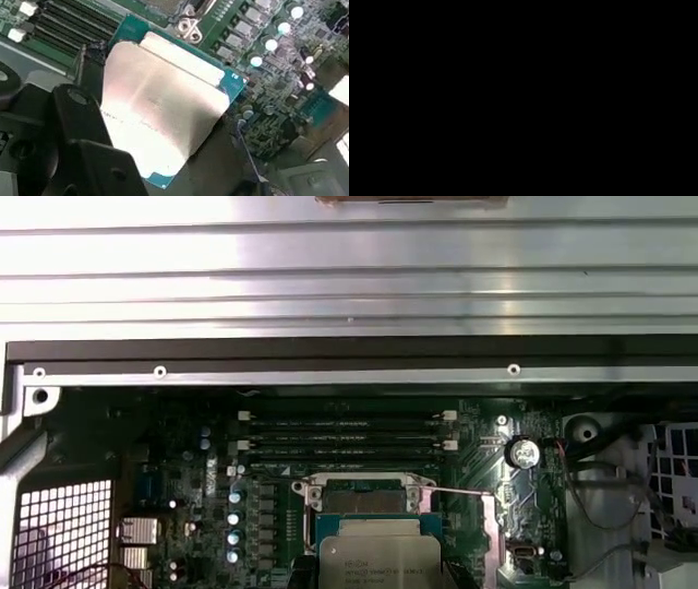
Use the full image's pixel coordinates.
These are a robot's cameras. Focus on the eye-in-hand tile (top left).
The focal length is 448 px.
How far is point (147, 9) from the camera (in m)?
0.291
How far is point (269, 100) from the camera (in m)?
0.331
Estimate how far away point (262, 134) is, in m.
0.349
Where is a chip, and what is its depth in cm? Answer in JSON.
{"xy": [162, 110], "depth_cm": 15.0}
